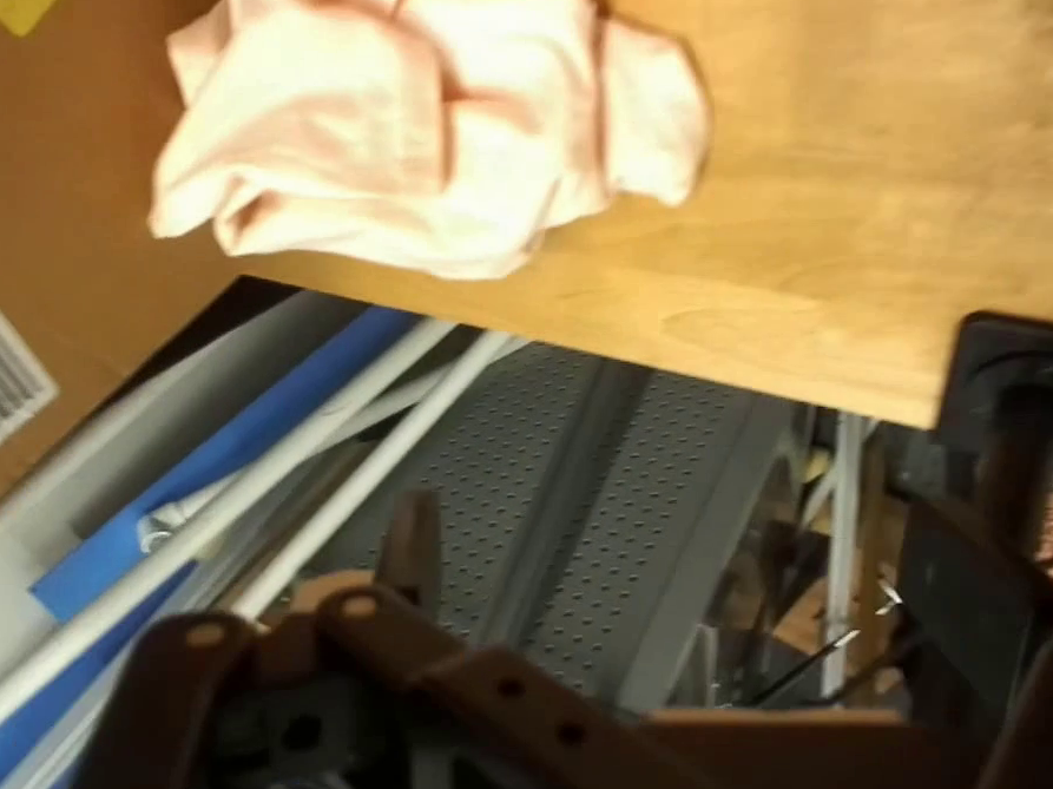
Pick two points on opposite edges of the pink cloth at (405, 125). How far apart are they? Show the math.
Real size ~ 22.3 cm
Endpoints: (177, 125), (708, 125)
Apparent size = 708 - 177 = 531 px
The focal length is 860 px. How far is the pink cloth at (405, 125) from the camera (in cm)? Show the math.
Depth = focal length * real size / apparent size = 860 * 22.3 / 531 = 36.1 cm
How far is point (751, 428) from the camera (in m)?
1.21
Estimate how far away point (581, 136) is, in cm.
36.3
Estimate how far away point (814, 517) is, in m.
1.78
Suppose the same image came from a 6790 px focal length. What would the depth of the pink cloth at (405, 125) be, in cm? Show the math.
Depth = focal length * real size / apparent size = 6790 * 22.3 / 531 = 285.2 cm
